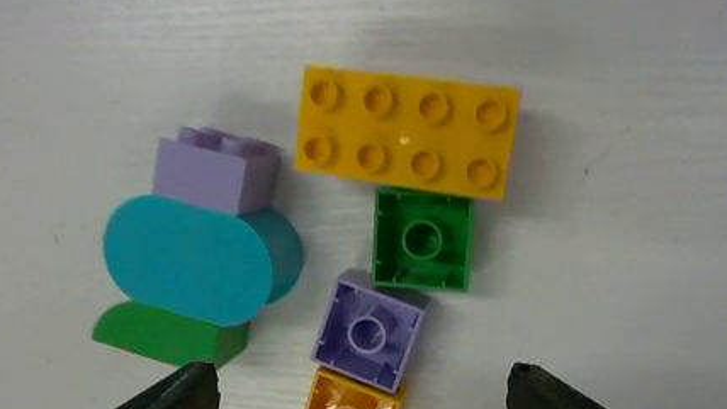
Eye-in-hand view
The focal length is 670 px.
1. Relative to the lilac four-stud brick at (208, 168), is the gripper on the right or the left in this photo?
1. right
2. left
1
2. Can you tell me whether the rounded teal lego at (182, 258) is more than 230 mm from the gripper's fingertips in a straight line?
1. No
2. Yes
1
3. Compared with the green brick at (423, 229), is the lilac four-stud brick at (208, 168) on the right or the left in the picture?
1. right
2. left
2
4. Does moving the gripper forward 200 mm result in the fingertips passing the green brick at (423, 229)?
1. Yes
2. No
1
5. Will moving the gripper forward by 40 mm overshoot the lilac four-stud brick at (208, 168) at the fingertips?
1. No
2. Yes
1
